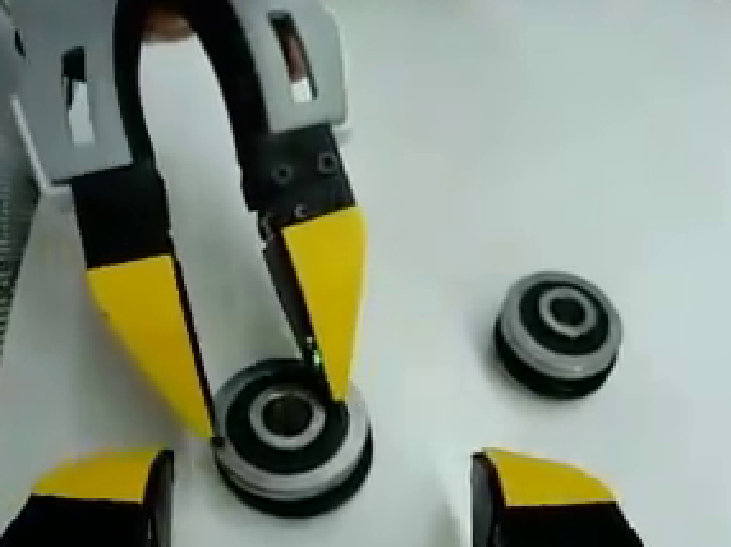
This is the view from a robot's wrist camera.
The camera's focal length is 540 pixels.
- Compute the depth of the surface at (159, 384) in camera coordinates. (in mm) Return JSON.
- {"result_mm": 119}
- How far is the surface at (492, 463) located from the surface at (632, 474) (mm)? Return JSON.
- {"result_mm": 73}
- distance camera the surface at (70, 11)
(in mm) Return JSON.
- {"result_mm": 109}
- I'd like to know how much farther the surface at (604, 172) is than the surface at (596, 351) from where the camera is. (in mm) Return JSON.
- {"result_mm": 104}
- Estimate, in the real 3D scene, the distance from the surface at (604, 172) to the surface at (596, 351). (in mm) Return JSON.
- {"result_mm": 139}
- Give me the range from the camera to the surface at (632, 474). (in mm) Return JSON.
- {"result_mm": 146}
